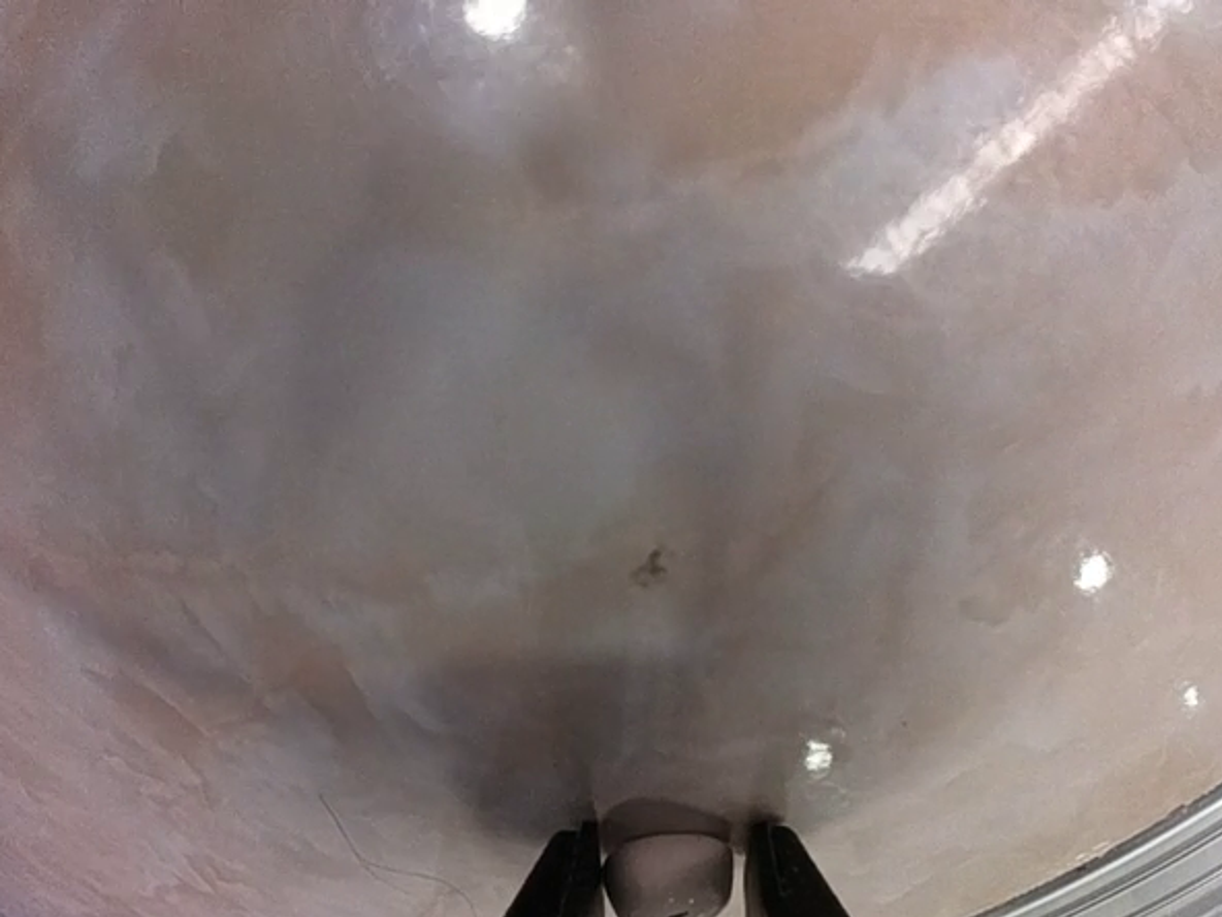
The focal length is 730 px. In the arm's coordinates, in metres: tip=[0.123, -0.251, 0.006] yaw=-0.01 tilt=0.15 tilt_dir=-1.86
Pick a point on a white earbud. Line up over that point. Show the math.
White earbud: pixel (667, 884)
Spot straight below the gripper: (671, 857)
Offset right in the picture ≈ -0.001 m
Offset up in the picture ≈ 0.002 m
Picture right, in the arm's axes = (cos(yaw), sin(yaw)) = (cos(-0.01), sin(-0.01)) = (1.000, -0.010)
Picture up, in the arm's axes = (-sin(yaw), cos(yaw)) = (0.010, 1.000)
Move = offset right × picture right + offset up × picture up = -0.001 × (1.000, -0.010) + 0.002 × (0.010, 1.000) = (-0.001, 0.002) m
Target = tip + move = (0.123, -0.251) + (-0.001, 0.002) = (0.122, -0.249) m
Distance to move = √((-0.001)² + 0.002²) = 0.002 m
Already lined up (within 0.02 m)? 0.002 < 0.02, so yes
